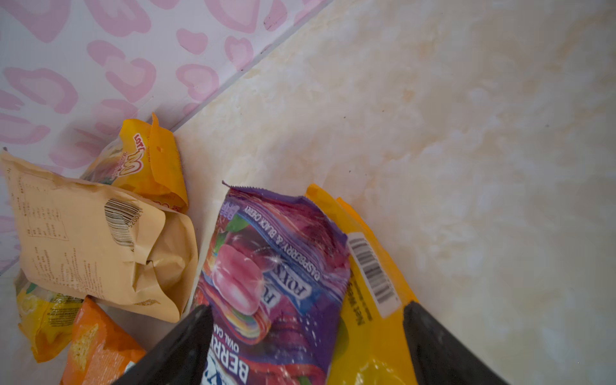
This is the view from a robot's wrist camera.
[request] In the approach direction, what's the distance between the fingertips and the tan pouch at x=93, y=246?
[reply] 0.127 metres.
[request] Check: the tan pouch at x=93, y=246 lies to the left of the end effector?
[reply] Yes.
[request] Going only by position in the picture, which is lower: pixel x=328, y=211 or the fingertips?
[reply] The fingertips.
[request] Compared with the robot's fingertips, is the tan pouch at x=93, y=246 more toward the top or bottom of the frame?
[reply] Top.
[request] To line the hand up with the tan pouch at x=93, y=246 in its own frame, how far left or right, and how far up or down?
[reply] Left 0.231 metres, down 0.067 metres.
